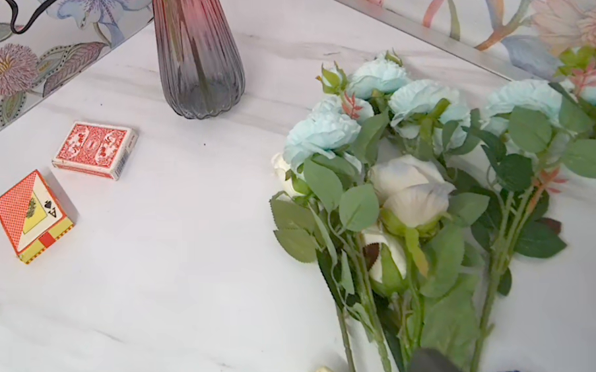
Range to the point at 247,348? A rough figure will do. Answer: Around 41 centimetres
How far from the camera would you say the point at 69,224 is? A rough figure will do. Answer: Around 47 centimetres
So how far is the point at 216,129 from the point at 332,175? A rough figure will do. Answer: Around 20 centimetres
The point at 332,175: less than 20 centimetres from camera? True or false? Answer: False
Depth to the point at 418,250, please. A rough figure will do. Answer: Around 40 centimetres
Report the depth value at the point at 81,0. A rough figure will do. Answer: Around 62 centimetres
